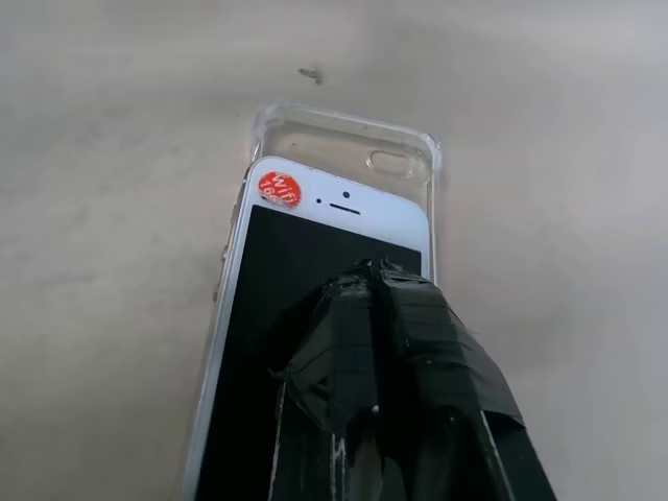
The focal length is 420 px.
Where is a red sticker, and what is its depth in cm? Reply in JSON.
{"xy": [279, 188], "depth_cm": 11.0}
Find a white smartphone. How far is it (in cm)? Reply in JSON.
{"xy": [307, 223], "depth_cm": 10.9}
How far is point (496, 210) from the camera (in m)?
0.131
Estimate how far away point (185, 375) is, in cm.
9.5
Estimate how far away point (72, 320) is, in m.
0.094
